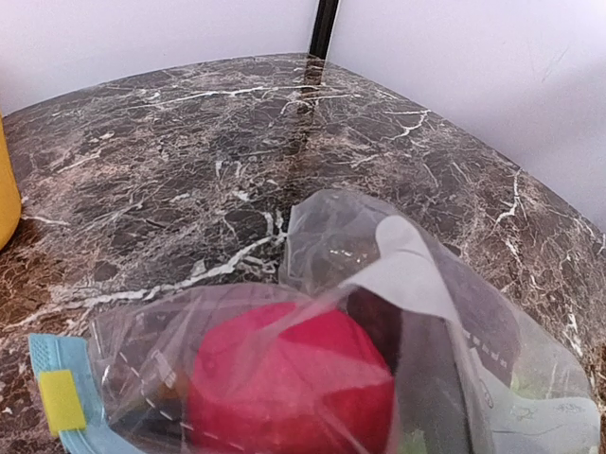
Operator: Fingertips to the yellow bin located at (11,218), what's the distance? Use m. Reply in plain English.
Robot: Around 0.213 metres, I'd say.
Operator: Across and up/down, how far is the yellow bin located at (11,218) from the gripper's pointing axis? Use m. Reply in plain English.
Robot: Move the gripper 0.193 metres to the left and 0.028 metres up.
